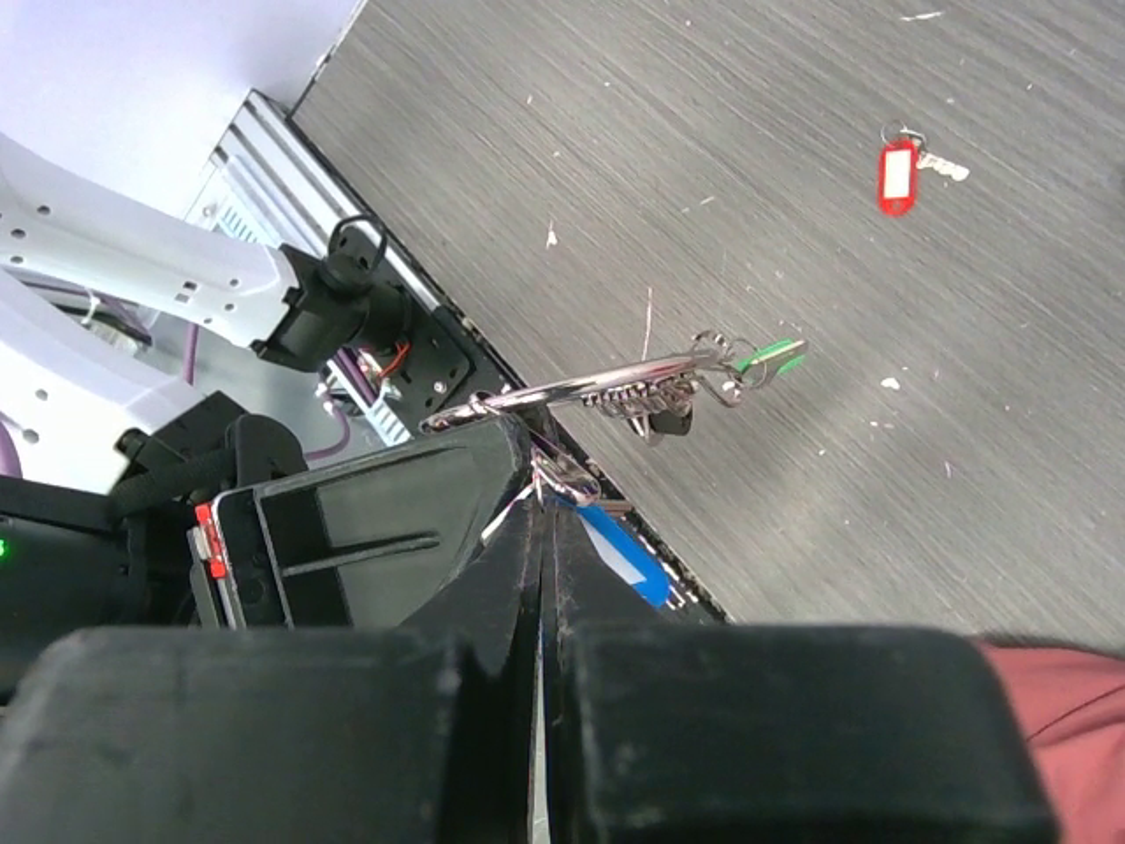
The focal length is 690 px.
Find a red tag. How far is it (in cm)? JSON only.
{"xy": [900, 153], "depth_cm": 45.0}
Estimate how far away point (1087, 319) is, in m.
0.41
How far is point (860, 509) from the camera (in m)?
0.46
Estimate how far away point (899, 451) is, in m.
0.45
